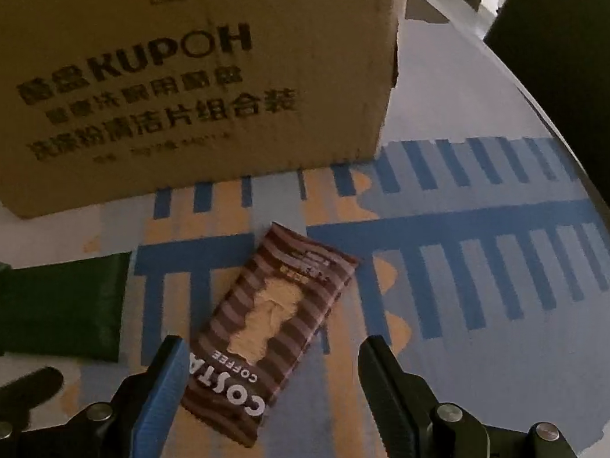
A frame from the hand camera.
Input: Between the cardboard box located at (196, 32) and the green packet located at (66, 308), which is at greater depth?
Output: the green packet
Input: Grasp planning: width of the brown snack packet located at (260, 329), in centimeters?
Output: 4.0 centimeters
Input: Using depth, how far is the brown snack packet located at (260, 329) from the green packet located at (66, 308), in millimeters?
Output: 95 millimeters
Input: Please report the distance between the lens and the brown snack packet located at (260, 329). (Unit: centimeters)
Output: 14.2 centimeters
